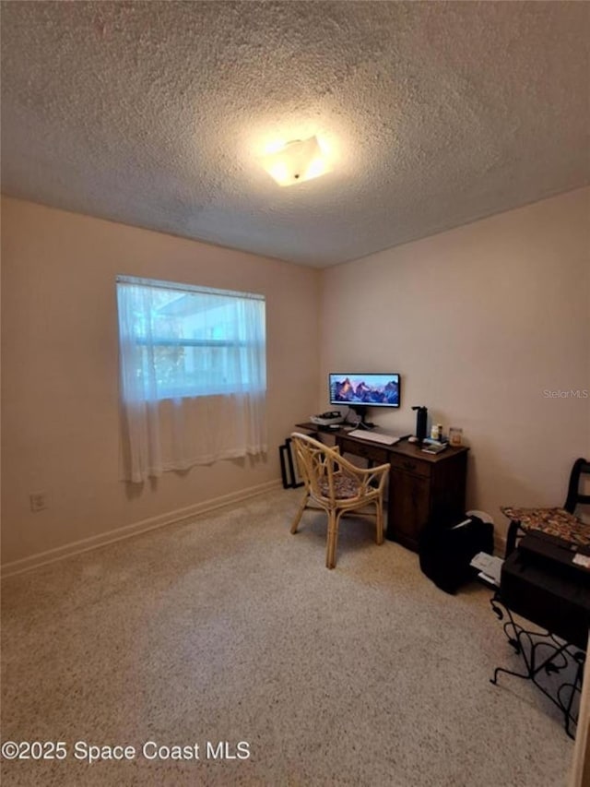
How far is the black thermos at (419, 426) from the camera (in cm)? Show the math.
Edges: (419, 405), (422, 442)
Real size across the view: about 28.7 cm
Apparent size = sqrt((422 - 419)^2 + (442 - 405)^2) = 37 px
Focal length: about 320 px
Distance from the camera = focal length * real size / apparent size = 320 * 28.7 / 37 = 248.2 cm
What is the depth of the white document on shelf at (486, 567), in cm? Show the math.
Edges: (470, 562), (501, 573)
Real size across the view: about 16.6 cm
Apparent size = sqrt((501 - 470)^2 + (573 - 562)^2) = 33 px
Distance from the camera = focal length * real size / apparent size = 320 * 16.6 / 33 = 161.0 cm
